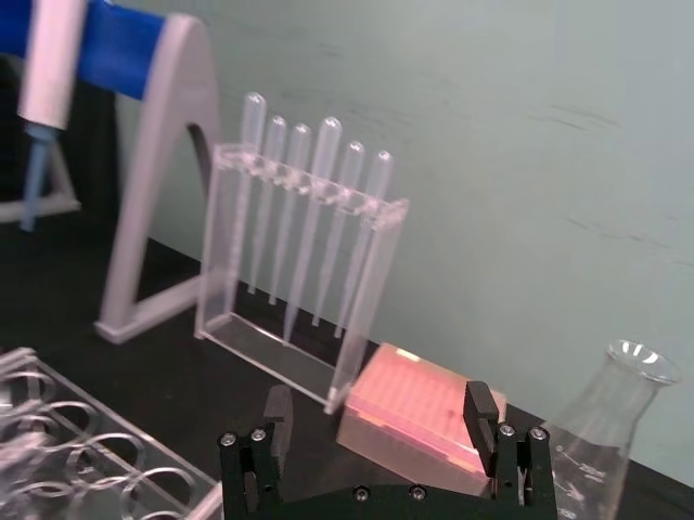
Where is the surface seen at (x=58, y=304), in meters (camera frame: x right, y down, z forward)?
(-0.287, 0.044, 0.422)

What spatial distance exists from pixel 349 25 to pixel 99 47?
409 mm

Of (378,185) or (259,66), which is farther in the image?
(259,66)

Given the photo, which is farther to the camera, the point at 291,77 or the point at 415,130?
the point at 291,77

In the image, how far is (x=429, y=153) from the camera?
0.666m

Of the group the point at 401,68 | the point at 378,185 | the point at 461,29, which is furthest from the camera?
the point at 401,68

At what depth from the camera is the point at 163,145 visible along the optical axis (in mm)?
345

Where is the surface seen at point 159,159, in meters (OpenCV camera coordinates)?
(-0.153, -0.083, 0.349)

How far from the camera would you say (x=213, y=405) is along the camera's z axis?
1.147 ft

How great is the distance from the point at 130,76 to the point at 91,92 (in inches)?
22.58

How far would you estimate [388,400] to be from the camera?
1.054 ft

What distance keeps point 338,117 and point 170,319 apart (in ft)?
1.448

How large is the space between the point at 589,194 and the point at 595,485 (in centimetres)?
43.1

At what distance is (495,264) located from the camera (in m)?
0.674

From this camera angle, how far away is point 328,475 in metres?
0.316

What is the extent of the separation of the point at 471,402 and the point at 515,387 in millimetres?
641

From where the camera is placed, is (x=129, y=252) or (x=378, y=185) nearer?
(x=378, y=185)

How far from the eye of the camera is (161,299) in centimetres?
44.1

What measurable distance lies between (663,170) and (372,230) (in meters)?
0.458

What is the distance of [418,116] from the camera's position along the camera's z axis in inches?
25.85

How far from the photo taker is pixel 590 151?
0.571 meters

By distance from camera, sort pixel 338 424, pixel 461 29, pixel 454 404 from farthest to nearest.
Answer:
pixel 461 29 → pixel 338 424 → pixel 454 404

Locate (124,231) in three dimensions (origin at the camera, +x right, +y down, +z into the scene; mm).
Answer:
(-189, -25, 362)
